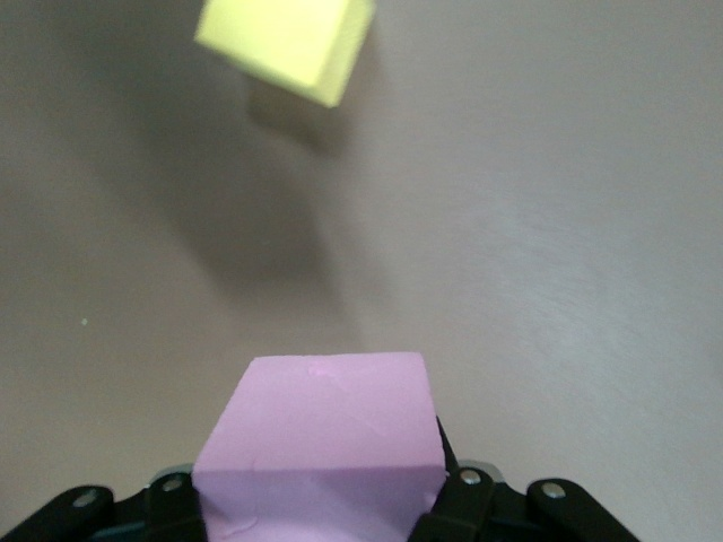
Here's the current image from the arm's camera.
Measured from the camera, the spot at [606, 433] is 292 mm away.
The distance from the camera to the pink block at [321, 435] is 116 mm.
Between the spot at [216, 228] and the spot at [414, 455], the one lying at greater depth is the spot at [216, 228].
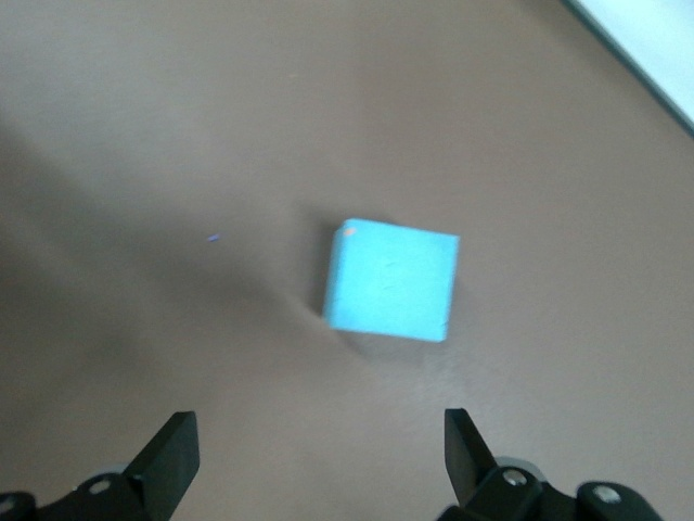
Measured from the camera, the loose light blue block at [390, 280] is 225 mm away.
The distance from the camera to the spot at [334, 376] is 275 mm.
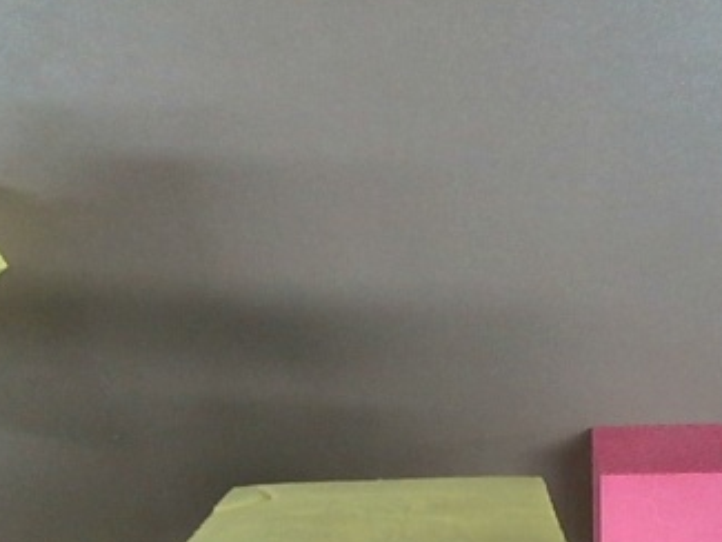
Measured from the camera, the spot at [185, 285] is 408 mm away.
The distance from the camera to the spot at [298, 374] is 401 mm.
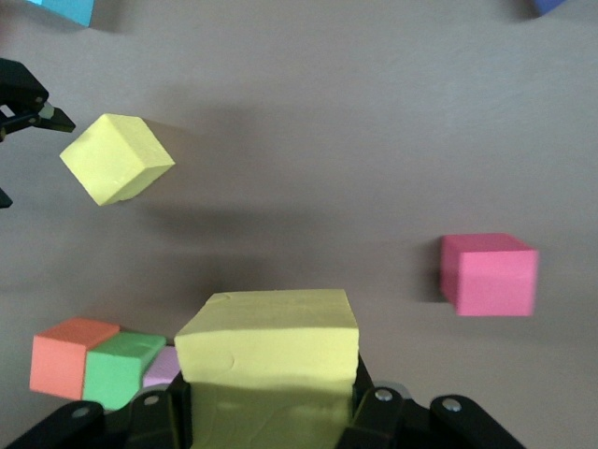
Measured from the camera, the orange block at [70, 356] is 379 mm away.
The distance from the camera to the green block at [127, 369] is 369 mm.
